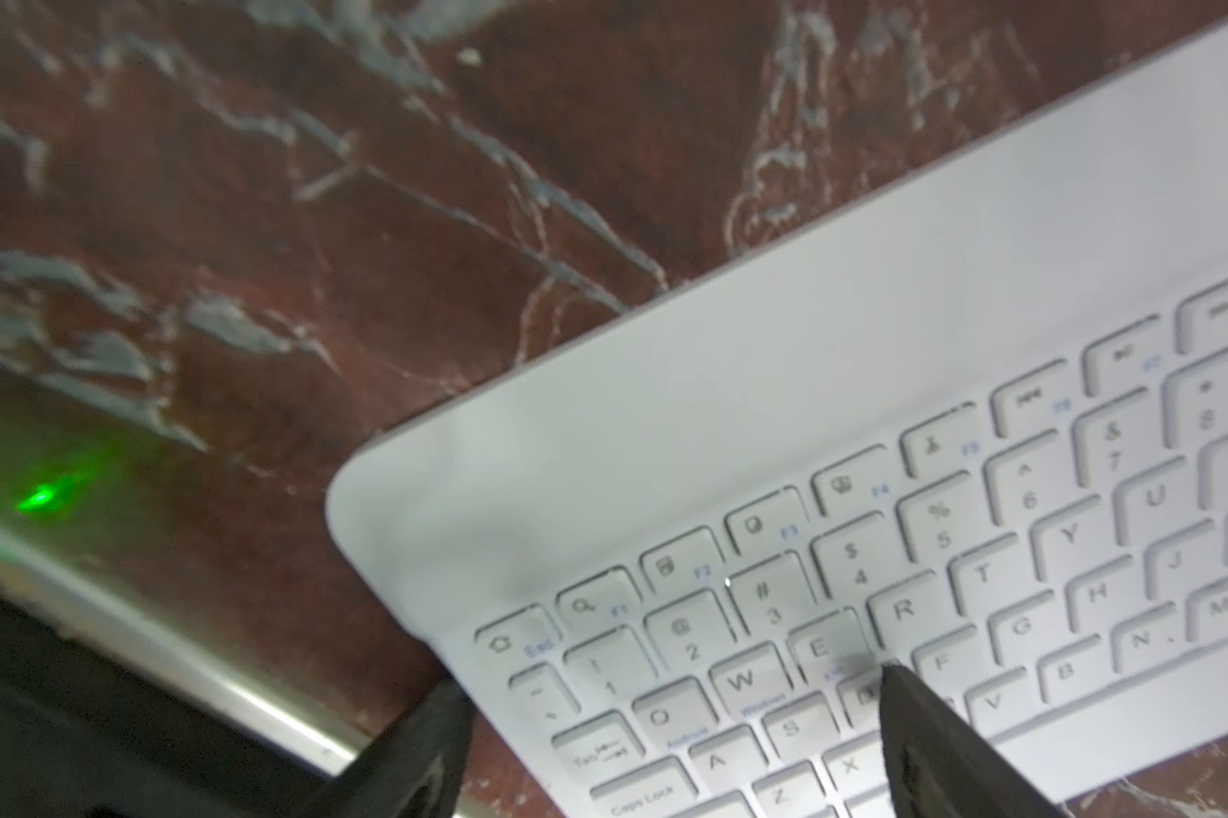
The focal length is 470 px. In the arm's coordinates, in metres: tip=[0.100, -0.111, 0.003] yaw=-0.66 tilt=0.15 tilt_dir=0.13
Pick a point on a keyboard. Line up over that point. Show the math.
Keyboard: at (970, 445)
Spot straight below the gripper: (672, 686)
Offset right in the picture ~ 0.052 m
Offset up in the picture ~ 0.048 m
Picture right, in the arm's axes = (cos(yaw), sin(yaw)) = (cos(-0.66), sin(-0.66)) = (0.790, -0.613)
Picture up, in the arm's axes = (-sin(yaw), cos(yaw)) = (0.613, 0.790)
Move = offset right * picture right + offset up * picture up = 0.052 * (0.790, -0.613) + 0.048 * (0.613, 0.790) = (0.071, 0.006) m
Target = tip + move = (0.100, -0.111) + (0.071, 0.006) = (0.171, -0.105) m
Distance to move = sqrt(0.071**2 + 0.006**2) = 0.071 m
Lined up before moving (within 0.02 m)? 0.071 >= 0.02, so no
